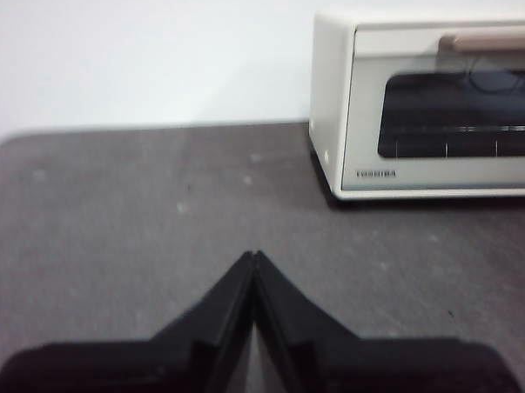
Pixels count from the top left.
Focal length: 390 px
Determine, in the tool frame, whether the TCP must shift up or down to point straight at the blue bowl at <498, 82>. up
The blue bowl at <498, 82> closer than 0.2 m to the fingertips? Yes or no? no
